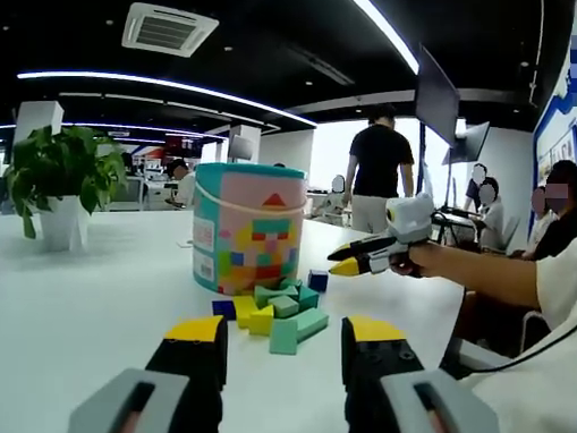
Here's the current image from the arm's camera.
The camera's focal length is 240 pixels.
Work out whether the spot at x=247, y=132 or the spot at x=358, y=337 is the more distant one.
the spot at x=247, y=132

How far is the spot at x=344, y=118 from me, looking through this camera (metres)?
about 5.3m

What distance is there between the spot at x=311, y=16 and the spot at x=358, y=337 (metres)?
about 3.0m

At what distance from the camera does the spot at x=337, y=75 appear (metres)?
about 3.5m

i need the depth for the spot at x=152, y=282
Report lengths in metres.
about 0.3m

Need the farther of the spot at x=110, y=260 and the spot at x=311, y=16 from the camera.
the spot at x=311, y=16

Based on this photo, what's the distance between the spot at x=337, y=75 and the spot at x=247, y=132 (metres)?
about 3.1m

